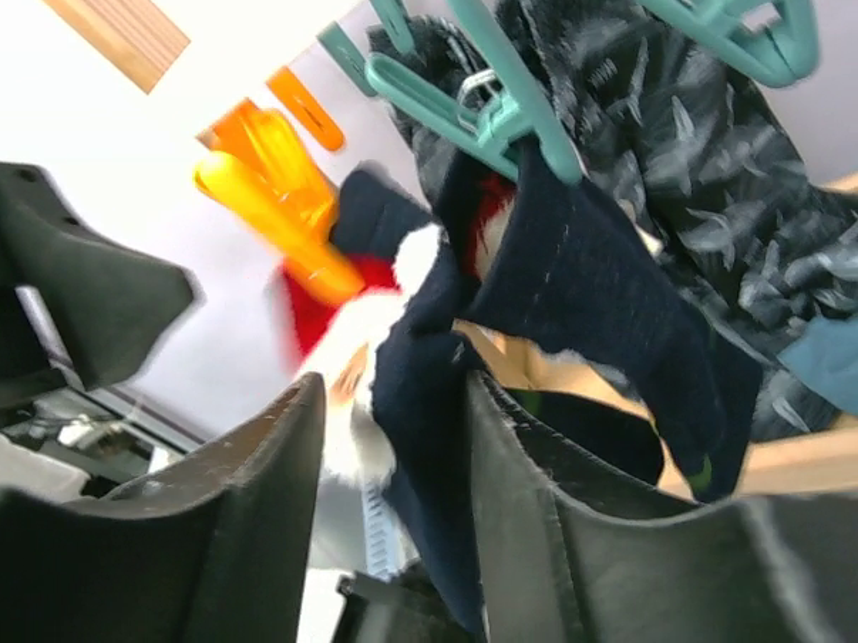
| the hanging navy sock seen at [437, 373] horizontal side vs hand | right |
